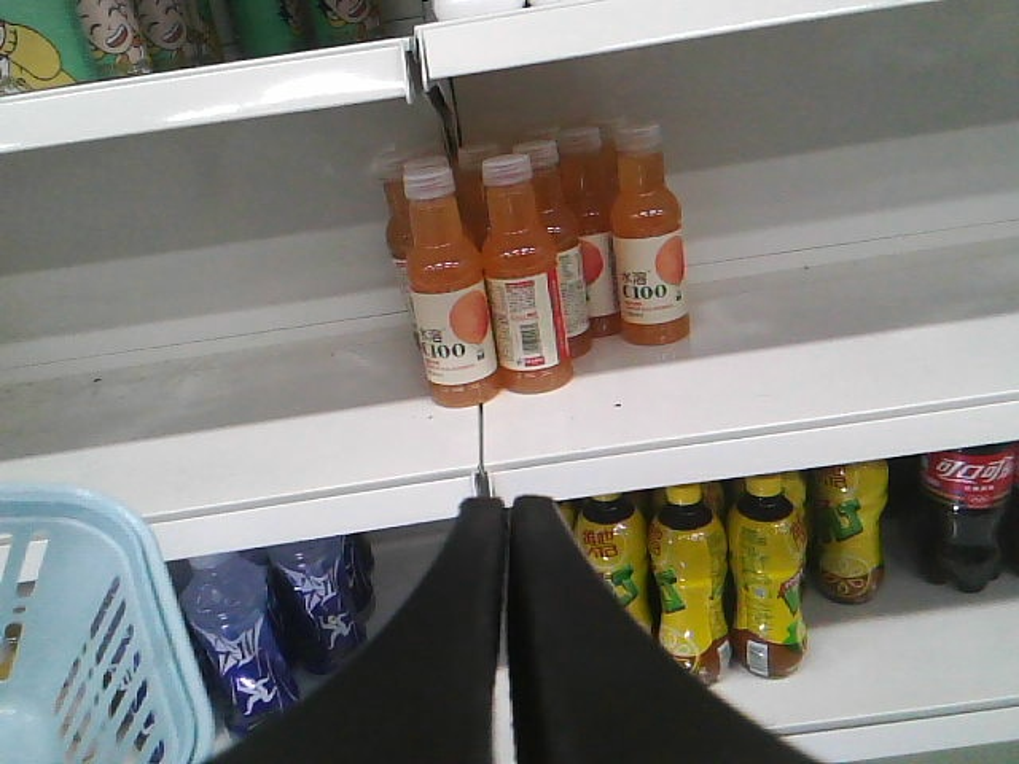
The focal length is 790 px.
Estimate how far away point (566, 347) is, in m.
0.683
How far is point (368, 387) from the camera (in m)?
0.740
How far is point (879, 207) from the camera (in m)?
0.854
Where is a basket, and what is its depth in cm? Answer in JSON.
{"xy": [101, 680], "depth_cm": 37.5}
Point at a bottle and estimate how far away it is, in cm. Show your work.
Position in the image: (645, 210)
Opposite edges: (637, 126), (658, 343)
Apparent span = √((658 - 637)² + (343 - 126)²) = 218 px
Real span ≈ 19.5 cm
Depth = focal length × real span / apparent span = 790 × 19.5 / 218 = 70.7 cm
